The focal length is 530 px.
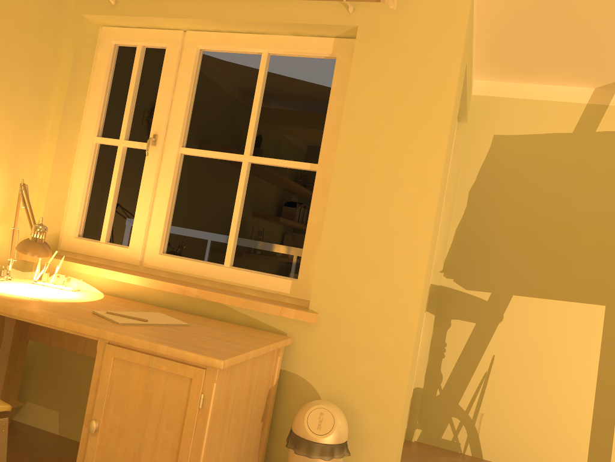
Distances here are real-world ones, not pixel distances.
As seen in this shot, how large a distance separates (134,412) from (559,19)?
2.54 m

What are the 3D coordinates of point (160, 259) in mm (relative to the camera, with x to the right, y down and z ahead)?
(-734, 143, 2661)

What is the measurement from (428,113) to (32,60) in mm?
1913

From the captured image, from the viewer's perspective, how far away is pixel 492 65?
10.7ft

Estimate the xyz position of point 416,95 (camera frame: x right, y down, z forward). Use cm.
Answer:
(46, -57, 223)

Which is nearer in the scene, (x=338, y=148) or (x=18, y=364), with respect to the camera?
(x=338, y=148)

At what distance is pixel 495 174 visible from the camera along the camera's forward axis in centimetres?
345

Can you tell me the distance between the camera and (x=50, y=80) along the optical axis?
8.92ft

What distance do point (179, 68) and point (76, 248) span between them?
109cm

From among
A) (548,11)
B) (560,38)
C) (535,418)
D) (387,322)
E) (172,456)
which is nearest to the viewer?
(172,456)

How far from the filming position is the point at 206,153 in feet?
8.69

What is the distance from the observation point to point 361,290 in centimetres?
223

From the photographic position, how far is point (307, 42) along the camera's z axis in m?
2.53

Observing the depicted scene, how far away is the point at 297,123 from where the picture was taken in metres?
2.54

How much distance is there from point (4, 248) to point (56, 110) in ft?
2.46

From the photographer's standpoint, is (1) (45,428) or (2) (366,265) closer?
(2) (366,265)

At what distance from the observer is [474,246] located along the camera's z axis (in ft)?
11.3

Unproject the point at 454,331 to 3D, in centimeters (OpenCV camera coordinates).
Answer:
(95, 65, 344)

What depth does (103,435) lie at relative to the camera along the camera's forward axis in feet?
5.73

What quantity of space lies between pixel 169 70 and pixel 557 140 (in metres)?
2.39

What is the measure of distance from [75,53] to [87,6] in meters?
0.25

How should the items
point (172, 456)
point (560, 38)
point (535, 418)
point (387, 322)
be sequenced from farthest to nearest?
point (535, 418), point (560, 38), point (387, 322), point (172, 456)

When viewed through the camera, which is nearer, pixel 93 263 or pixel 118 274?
pixel 118 274
